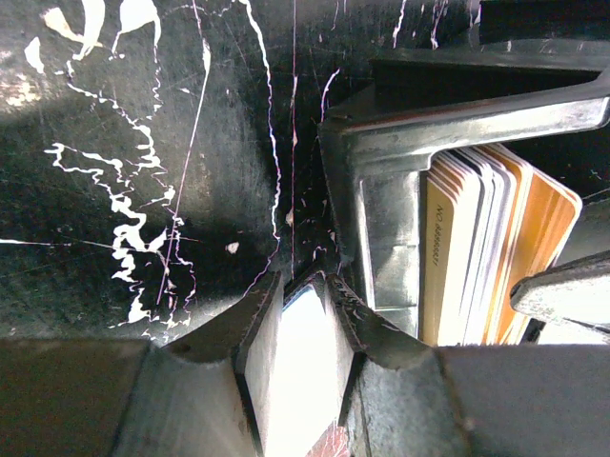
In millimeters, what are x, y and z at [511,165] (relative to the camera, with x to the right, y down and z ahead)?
(63, -21, 114)

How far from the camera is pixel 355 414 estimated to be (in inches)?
3.25

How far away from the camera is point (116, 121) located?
9.0 cm

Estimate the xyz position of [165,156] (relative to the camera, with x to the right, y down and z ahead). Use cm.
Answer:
(-3.9, -2.1, 10.2)

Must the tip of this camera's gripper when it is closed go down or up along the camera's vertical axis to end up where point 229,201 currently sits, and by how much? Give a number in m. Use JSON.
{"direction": "up", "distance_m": 0.029}

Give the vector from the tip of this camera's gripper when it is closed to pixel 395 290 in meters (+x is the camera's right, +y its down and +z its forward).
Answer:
(0.036, 0.003, -0.008)

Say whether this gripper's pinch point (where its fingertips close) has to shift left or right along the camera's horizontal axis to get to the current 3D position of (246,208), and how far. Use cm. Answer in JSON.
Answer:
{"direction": "left", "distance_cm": 1.9}

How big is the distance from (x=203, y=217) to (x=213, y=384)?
69 mm

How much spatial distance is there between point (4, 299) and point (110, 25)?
0.224 feet

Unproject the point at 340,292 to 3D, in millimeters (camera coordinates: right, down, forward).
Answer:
(11, 20, 119)

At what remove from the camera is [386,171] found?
0.357ft

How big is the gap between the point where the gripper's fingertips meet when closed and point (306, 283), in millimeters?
17

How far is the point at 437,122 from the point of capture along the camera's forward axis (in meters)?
0.097

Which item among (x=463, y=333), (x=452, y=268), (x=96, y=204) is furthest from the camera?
(x=463, y=333)

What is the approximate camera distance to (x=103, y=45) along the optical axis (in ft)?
0.271

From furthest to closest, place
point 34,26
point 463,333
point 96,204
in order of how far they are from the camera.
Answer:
1. point 463,333
2. point 96,204
3. point 34,26

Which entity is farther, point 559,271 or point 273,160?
point 273,160

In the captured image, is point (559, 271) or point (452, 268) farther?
point (452, 268)

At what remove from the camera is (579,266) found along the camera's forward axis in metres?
0.105

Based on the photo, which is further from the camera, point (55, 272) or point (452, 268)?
point (452, 268)

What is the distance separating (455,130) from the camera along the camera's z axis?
0.098 m

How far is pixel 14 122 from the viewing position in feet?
0.251

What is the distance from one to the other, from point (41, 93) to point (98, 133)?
0.013 meters

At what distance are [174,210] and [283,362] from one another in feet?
0.327

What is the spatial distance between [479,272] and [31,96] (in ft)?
0.456

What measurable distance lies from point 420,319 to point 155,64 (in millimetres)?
131

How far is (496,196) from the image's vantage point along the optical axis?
115mm
